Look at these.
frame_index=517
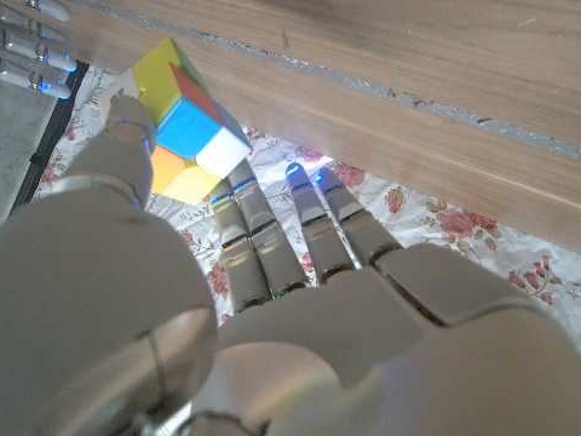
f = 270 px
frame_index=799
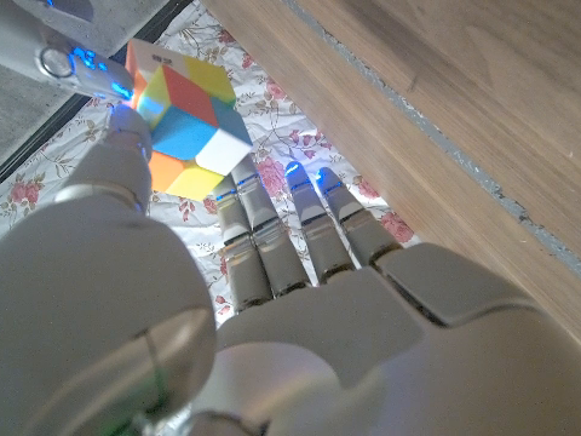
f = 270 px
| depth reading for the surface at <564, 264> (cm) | 22 |
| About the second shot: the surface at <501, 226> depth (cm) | 26 |
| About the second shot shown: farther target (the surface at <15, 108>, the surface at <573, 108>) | surface at <15, 108> |
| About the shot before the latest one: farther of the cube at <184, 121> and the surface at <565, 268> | surface at <565, 268> |
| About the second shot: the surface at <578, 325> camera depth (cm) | 26 |
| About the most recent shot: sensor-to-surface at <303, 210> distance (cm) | 14 |
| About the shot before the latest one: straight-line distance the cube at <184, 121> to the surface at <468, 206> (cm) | 48 |
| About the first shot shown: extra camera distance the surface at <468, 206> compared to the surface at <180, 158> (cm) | 33 |
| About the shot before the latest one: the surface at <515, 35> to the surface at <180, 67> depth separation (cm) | 4 |
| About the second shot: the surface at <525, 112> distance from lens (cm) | 16 |
